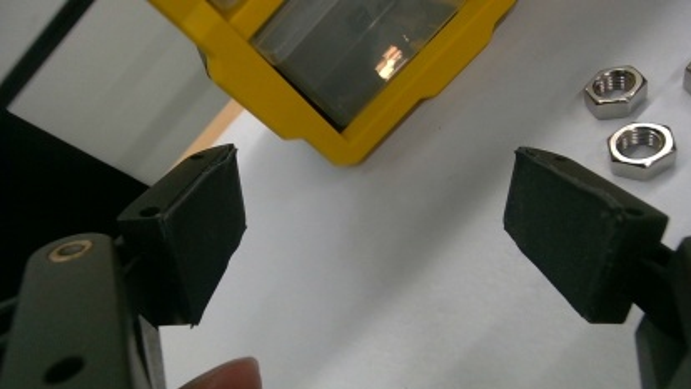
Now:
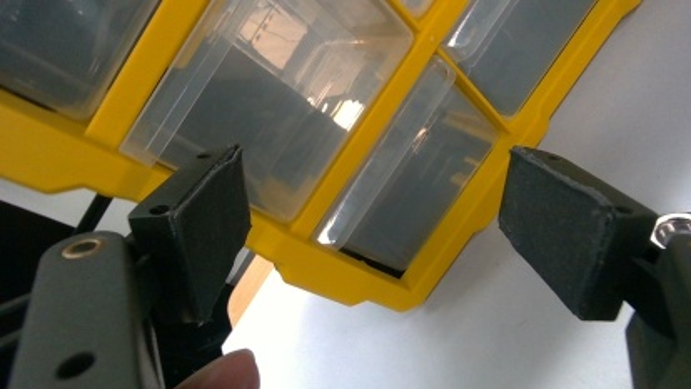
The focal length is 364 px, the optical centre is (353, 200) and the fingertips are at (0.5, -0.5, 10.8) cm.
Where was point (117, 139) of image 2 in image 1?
out of view
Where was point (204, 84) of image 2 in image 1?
out of view
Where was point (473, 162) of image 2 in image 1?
[433, 24]
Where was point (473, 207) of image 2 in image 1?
[423, 70]
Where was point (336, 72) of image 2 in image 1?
out of view
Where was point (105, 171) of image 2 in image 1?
out of view
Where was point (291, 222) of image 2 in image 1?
[230, 11]
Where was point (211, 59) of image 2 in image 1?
out of view
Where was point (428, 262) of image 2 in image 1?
[369, 119]
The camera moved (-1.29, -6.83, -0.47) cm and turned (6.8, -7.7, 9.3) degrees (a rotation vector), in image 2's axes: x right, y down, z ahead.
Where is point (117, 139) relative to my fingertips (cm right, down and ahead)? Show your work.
Same point in image 1: out of view, so can't triangulate
Estimated depth ~ 13.6 cm
Right of the camera = (x - centre x) * depth / focal length = (117 - 353) * 13.6 / 364 = -8.8 cm
Down from the camera = (y - centre y) * depth / focal length = (139 - 200) * 13.6 / 364 = -2.3 cm
Offset = (right, down, depth) - fingertips = (-8.8, -2.3, 13.6) - (0.5, -0.5, 10.8) = (-9.3, -1.8, 2.8) cm
Would closing now pinch that exact spot? no
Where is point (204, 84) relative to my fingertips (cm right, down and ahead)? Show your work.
Same point in image 1: out of view, so can't triangulate
Estimated depth ~ 14.1 cm
Right of the camera = (x - centre x) * depth / focal length = (204 - 353) * 14.1 / 364 = -5.8 cm
Down from the camera = (y - centre y) * depth / focal length = (84 - 200) * 14.1 / 364 = -4.5 cm
Offset = (right, down, depth) - fingertips = (-5.8, -4.5, 14.1) - (0.5, -0.5, 10.8) = (-6.3, -4.0, 3.3) cm
Would closing now pinch that exact spot? no
